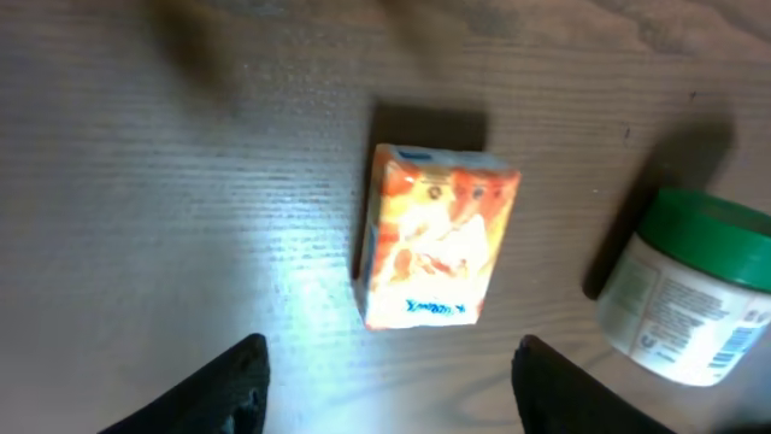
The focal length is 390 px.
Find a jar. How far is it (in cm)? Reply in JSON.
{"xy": [692, 289], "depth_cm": 17.6}
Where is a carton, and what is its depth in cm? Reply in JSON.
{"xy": [436, 236], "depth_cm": 14.9}
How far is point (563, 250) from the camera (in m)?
0.214
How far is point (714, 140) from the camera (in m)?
0.210
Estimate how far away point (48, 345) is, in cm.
15.3
